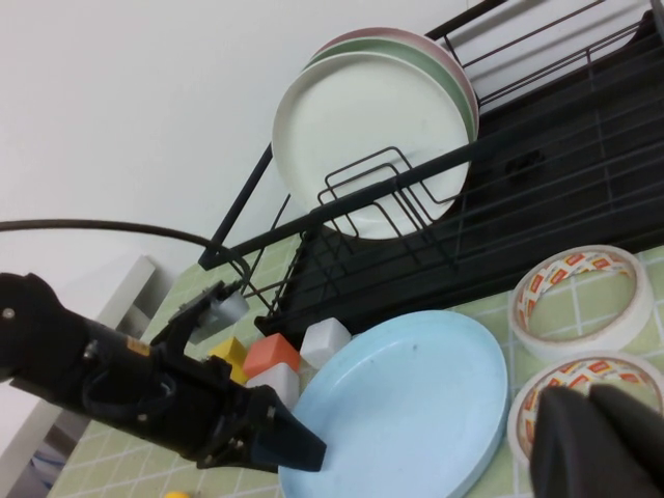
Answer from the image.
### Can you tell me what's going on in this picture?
A black robotic gripper hovers over a table with a light blue plate, rolls of tape, some small colored blocks and a black dish rack holding more plates.

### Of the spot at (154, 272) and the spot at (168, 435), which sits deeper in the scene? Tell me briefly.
I think the spot at (154, 272).

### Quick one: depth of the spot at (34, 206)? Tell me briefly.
That's 1030 mm.

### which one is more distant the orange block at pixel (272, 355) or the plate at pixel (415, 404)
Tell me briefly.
The orange block, by depth.

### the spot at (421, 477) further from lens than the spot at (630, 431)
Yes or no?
Yes

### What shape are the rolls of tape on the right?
Round, like rings

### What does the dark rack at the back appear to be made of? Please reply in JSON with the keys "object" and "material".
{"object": "dark rack", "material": "metal"}

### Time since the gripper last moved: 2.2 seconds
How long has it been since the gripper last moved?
The gripper last moved 2.2 seconds ago.

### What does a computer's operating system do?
An operating system manages the computer's hardware and lets other programs run on it.

